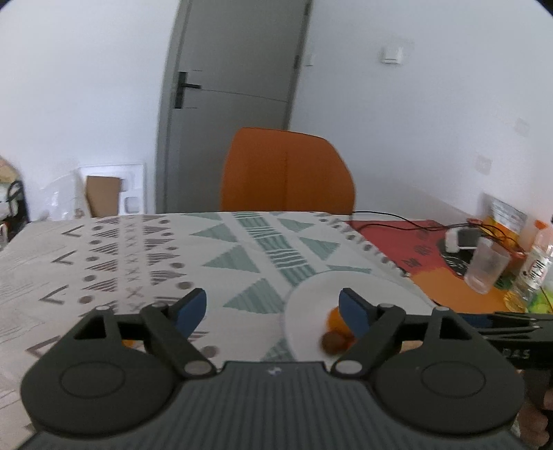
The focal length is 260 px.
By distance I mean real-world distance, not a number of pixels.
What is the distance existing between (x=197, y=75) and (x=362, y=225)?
1.374 meters

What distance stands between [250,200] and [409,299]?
53.4 centimetres

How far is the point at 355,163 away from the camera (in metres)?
1.208

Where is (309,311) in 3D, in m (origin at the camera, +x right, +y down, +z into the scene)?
(0.039, 0.089, 0.275)

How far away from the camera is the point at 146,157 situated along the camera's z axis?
4.720 feet

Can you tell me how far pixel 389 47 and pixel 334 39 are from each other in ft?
1.547

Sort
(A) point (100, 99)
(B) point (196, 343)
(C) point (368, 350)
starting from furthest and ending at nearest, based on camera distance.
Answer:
(A) point (100, 99)
(B) point (196, 343)
(C) point (368, 350)

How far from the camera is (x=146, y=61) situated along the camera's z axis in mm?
1150

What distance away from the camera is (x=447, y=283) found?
43.1 centimetres

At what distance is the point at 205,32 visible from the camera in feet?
3.924

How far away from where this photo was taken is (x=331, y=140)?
135.6 centimetres

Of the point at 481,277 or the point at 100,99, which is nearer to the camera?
the point at 481,277

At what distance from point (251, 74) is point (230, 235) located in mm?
1455

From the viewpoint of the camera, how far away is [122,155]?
4.472ft

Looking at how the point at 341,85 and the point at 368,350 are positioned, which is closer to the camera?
the point at 368,350

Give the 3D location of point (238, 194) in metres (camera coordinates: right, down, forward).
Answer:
(-0.100, -0.102, 0.703)

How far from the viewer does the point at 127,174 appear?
141.3 centimetres

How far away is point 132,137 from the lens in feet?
4.406

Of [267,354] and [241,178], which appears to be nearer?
[267,354]

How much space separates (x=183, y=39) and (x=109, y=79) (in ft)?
1.660

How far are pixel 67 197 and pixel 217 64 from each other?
4.000 feet

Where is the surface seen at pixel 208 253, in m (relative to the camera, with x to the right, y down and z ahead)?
(-0.099, 0.033, 0.378)

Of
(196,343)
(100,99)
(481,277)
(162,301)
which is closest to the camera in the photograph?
(196,343)
